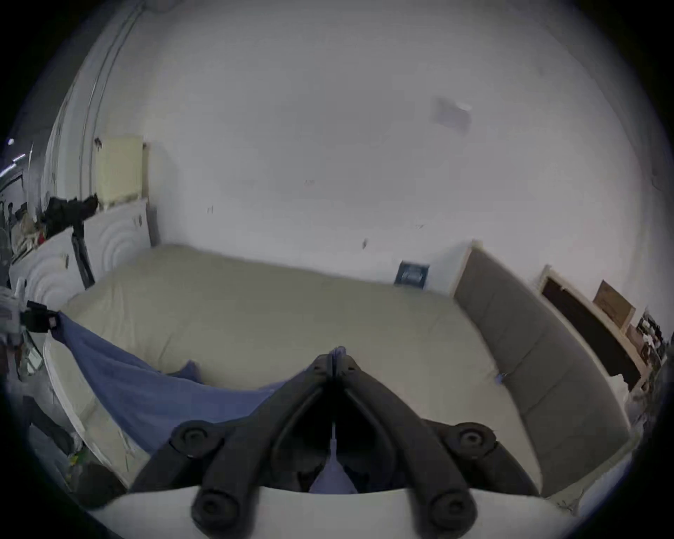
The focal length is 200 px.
How far into the scene is pixel column 403, row 339, counting from the camera? Report lengths in cm. Tell me briefly.
Roughly 67.5 centimetres.
What's the depth of pixel column 429, row 303 in this frame? Report lengths in cm. Tell me briefly.
Looks like 92.7 centimetres.
How far off is pixel column 204, row 145 from whoever took this picture? Report lengths in cm. Tell me briefly.
88.1 centimetres, roughly.
Is the gap between the camera and pixel column 423, row 238 smaller than 50 centimetres? Yes or no?
No
I'd like the distance from the camera to pixel column 478, row 250. Report lengths in cm. Answer in a sentence.
It's about 86.5 centimetres away.
depth of pixel column 323, row 183
Report lengths in cm. Tell me briefly.
Approximately 94.8 centimetres.
Depth to pixel column 395, row 249, please. Report lengths in cm. Tell me briefly.
Approximately 105.3 centimetres.
how far pixel column 429, row 303 from pixel column 478, row 250
Report lengths in cm. Tell me briefly.
~38.7 centimetres
